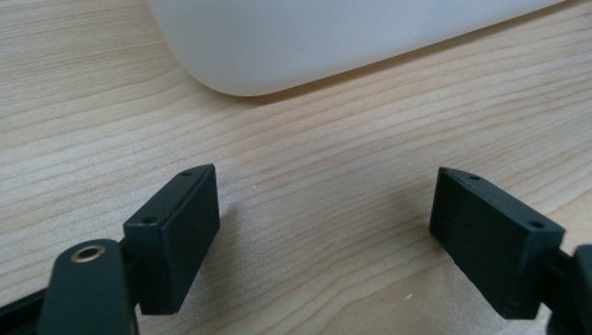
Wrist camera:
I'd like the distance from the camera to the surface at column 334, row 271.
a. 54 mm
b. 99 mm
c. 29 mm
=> b
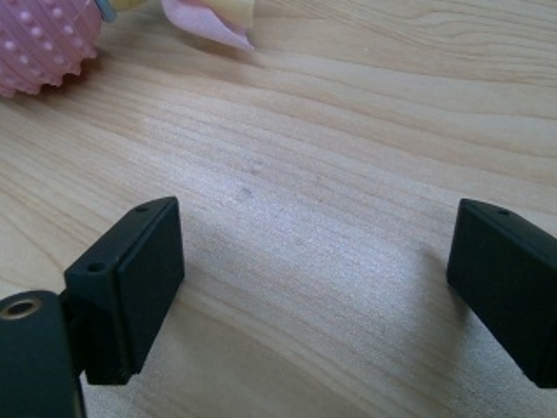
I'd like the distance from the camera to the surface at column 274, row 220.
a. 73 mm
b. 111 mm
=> b
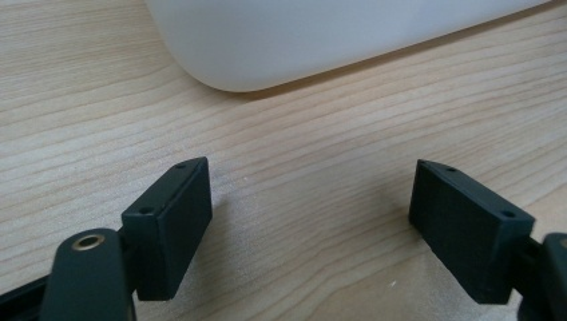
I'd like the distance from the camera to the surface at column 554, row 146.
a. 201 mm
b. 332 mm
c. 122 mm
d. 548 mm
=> c
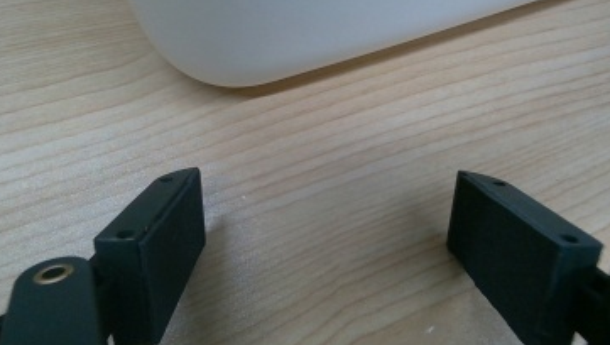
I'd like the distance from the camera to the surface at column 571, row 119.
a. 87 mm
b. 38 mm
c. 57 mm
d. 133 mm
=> d
